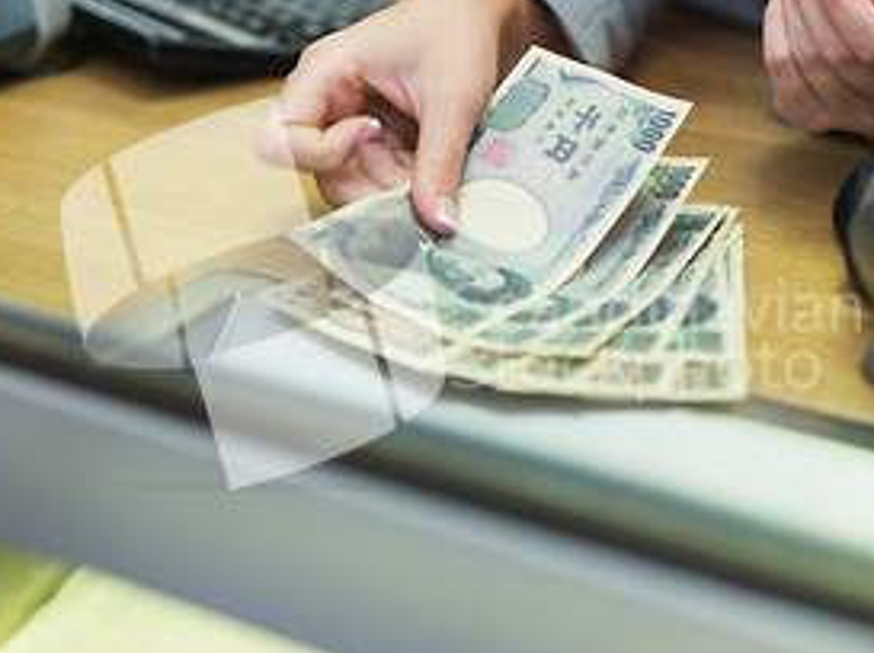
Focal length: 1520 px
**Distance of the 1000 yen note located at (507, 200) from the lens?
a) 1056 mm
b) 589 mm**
b)

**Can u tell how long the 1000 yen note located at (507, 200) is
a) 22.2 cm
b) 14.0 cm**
b)

